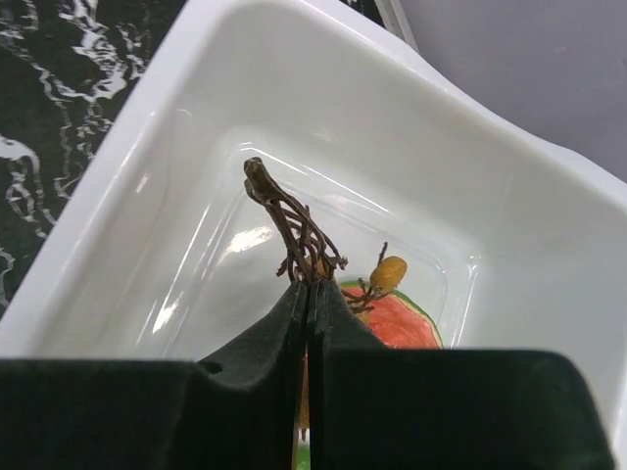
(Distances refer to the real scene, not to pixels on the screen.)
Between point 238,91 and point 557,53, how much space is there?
22.8cm

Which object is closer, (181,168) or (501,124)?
(501,124)

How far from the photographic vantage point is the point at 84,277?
17.6 cm

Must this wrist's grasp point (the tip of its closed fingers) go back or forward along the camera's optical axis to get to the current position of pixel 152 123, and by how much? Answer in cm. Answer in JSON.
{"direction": "forward", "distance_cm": 3.4}

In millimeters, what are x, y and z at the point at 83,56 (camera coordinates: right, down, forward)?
(-164, -128, 311)

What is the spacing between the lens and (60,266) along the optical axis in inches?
6.48

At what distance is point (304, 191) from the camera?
341 millimetres

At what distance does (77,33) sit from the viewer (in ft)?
1.023

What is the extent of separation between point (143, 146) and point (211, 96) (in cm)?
7.3

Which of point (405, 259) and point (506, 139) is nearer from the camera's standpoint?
point (506, 139)

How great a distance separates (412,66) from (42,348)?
0.685 ft

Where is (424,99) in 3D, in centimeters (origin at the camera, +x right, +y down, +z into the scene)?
(6.1, -7.5, 23.2)

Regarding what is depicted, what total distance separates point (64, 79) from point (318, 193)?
199 millimetres

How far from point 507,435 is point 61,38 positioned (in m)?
0.372

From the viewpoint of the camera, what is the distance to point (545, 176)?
25.1 centimetres

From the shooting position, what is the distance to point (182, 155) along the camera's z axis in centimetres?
24.2

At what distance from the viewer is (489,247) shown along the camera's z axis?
0.351 meters

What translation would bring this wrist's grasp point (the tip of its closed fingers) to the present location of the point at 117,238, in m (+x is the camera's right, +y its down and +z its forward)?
(-0.088, -0.017, 0.047)

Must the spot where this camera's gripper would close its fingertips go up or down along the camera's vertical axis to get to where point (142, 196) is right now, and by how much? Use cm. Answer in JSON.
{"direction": "up", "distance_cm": 3.7}

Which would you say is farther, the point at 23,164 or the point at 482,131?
the point at 23,164

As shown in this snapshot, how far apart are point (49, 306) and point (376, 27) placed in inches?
7.56

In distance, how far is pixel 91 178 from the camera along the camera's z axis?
174 millimetres

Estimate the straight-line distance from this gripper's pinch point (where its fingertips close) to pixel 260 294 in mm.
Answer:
180

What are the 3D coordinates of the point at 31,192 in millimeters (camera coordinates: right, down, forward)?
(-190, -29, 294)

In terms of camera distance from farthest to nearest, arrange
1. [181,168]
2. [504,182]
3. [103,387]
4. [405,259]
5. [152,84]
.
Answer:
[405,259] → [504,182] → [181,168] → [152,84] → [103,387]

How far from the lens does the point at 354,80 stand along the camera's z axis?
0.783 ft

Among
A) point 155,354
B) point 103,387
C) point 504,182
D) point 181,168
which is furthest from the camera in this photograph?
point 155,354
